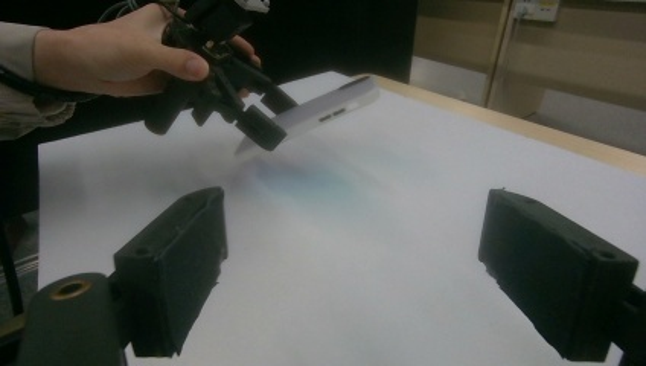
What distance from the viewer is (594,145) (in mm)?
427

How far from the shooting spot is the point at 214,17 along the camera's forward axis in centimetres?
27.0

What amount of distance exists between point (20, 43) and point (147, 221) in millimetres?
170

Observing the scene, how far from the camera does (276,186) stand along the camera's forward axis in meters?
0.34

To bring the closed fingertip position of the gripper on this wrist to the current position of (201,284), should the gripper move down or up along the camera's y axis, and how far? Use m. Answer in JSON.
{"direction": "down", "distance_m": 0.018}

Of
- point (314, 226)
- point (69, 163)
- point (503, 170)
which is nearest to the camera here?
point (314, 226)

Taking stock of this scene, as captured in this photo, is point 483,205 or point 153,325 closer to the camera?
point 153,325

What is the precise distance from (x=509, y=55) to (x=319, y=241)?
5.395ft

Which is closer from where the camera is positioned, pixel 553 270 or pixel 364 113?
pixel 553 270

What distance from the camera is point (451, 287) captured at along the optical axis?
0.23 meters

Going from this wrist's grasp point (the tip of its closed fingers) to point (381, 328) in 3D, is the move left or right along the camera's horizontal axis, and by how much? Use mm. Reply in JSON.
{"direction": "right", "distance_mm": 28}

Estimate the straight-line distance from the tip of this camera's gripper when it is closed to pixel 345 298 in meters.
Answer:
0.13

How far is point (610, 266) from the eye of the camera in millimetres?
63

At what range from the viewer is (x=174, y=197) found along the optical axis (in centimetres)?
33.5

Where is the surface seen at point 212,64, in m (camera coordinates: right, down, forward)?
(-0.094, -0.101, 0.282)

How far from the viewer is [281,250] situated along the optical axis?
0.27 meters

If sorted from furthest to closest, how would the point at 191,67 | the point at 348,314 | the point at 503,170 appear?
the point at 503,170
the point at 191,67
the point at 348,314

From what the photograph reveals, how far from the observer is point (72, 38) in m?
0.26

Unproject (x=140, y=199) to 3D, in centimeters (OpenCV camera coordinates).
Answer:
(-18.6, 1.6, 33.6)

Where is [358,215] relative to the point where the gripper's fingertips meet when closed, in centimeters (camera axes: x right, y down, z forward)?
(2.4, 2.3, 18.8)

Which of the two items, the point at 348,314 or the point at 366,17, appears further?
the point at 366,17

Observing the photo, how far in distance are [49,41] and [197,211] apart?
11.28 inches

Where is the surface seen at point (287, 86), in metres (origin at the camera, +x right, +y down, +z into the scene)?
(-0.065, -0.177, 0.604)

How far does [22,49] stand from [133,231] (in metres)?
0.17

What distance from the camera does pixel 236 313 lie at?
221 millimetres

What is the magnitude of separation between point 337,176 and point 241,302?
0.17 meters

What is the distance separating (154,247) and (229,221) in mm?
242
